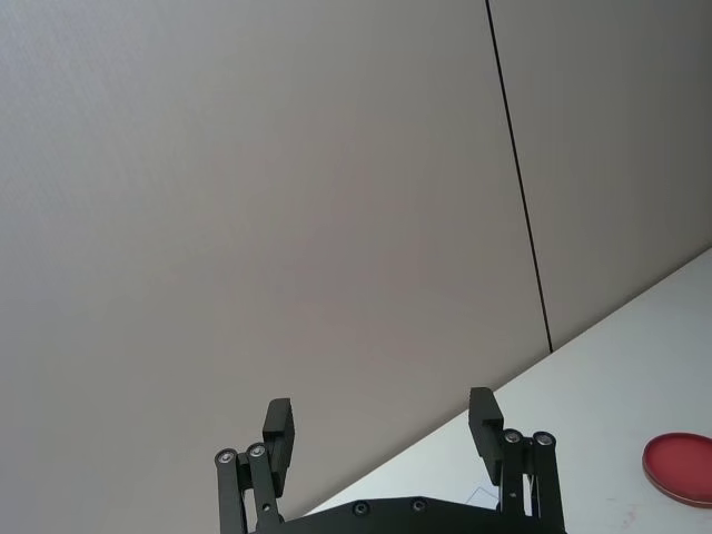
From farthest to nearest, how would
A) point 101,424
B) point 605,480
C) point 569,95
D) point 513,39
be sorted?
point 569,95
point 513,39
point 605,480
point 101,424

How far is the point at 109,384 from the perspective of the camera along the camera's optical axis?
0.31m

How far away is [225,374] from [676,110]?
0.66 metres

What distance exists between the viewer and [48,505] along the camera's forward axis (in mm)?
298

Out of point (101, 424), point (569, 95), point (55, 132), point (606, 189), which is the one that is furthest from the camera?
point (606, 189)

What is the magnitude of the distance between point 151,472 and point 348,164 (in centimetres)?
28.8

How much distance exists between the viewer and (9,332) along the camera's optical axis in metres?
0.28

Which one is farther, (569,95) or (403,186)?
(569,95)

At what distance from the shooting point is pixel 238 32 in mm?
324

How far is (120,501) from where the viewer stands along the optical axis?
1.047 feet

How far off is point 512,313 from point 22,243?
44.5 centimetres

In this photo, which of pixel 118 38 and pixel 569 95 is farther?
pixel 569 95

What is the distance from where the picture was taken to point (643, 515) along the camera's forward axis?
310mm

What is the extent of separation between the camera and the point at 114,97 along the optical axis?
292 millimetres

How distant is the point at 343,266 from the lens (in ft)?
1.26

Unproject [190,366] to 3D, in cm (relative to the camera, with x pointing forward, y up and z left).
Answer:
(33.3, -8.1, 12.7)

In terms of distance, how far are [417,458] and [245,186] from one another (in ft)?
0.93

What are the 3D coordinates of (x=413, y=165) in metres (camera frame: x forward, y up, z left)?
(0.407, 0.088, -0.051)

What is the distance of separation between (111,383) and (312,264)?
0.564 ft

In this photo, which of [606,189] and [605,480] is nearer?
[605,480]

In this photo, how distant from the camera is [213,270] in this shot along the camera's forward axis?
0.33 m

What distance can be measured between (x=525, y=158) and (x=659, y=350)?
25.1 centimetres

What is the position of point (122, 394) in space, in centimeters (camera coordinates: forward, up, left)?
(31.4, -9.7, 16.9)
